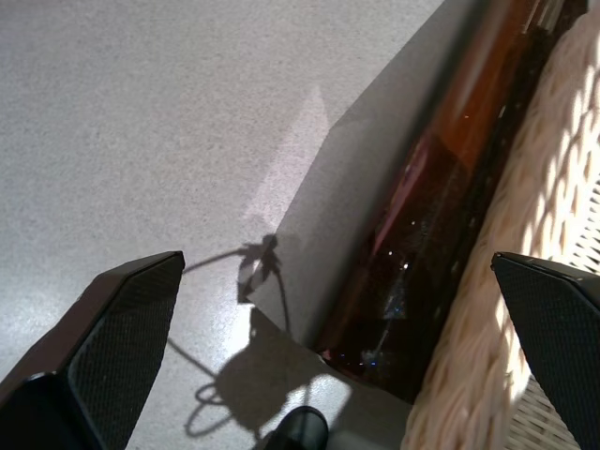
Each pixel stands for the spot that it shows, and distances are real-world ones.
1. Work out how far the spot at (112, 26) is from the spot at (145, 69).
I'd say 9.4 cm.
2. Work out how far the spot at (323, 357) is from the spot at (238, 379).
I'd say 36.2 cm.
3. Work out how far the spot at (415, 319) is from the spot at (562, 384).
I'd say 8.6 cm.
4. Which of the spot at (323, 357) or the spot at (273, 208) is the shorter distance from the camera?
The spot at (323, 357) is nearer the lens.
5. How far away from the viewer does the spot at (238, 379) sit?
The spot at (238, 379) sits about 48.4 cm away.
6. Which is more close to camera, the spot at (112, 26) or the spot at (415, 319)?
That's the spot at (415, 319).
